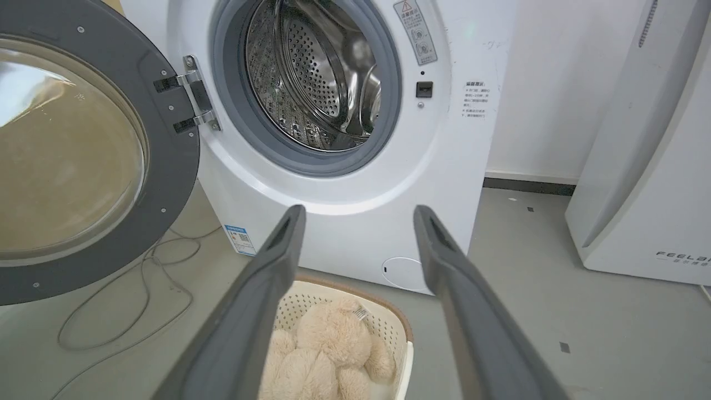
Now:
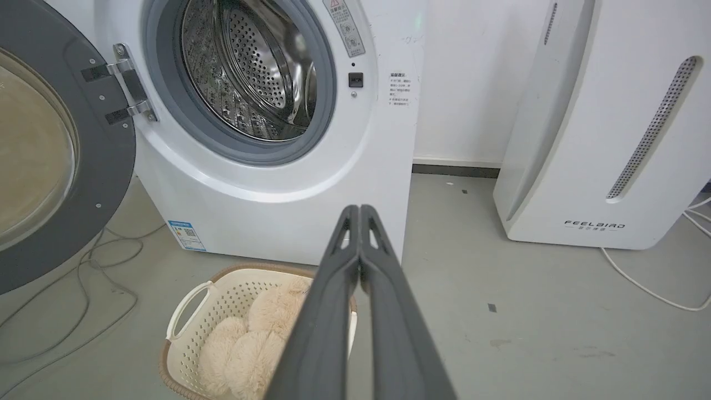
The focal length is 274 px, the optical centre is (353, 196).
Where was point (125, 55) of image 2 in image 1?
[194, 67]
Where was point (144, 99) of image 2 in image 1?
[209, 109]
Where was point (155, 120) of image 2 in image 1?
[219, 129]
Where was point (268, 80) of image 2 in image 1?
[323, 89]
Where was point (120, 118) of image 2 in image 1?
[187, 127]
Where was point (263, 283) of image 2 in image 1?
[313, 297]
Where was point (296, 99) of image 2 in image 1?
[350, 107]
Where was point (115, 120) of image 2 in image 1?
[182, 129]
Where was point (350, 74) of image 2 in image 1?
[418, 83]
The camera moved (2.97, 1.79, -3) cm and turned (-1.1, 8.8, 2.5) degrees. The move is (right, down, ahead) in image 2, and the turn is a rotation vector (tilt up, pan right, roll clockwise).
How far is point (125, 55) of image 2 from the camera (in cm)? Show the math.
Same point in image 1: (194, 67)
Lens distortion: too large to triangulate
Depth: about 46.2 cm
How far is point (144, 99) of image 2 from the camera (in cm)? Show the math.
Same point in image 1: (209, 109)
Lens distortion: small
Corrected for the turn = (209, 109) rotated by (1.1, -8.8, -2.5) degrees = (144, 102)
Shift in y = 102 - 99 = 3 px, too small to triangulate
Depth: about 50.6 cm
